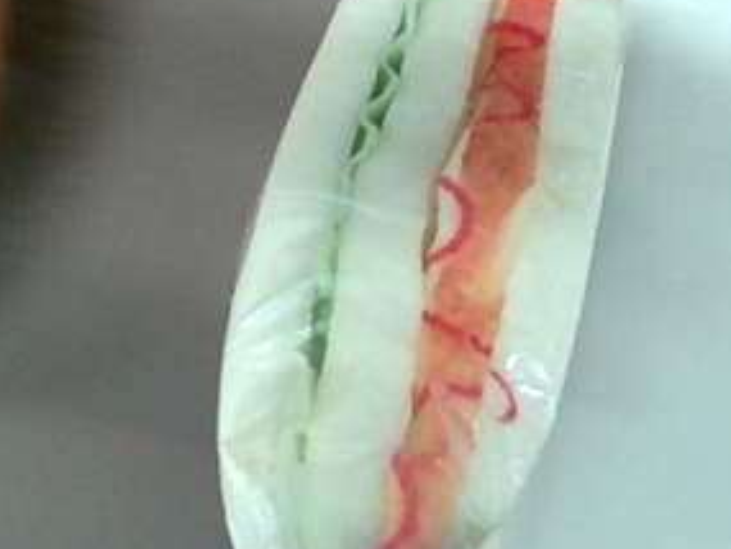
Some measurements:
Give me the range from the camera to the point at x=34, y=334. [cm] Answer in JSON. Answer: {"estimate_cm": 32.2}
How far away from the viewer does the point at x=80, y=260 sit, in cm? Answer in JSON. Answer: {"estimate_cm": 30.9}
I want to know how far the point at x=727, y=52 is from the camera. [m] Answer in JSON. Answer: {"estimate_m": 0.255}
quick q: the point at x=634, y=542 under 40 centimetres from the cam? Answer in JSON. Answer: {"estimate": true}
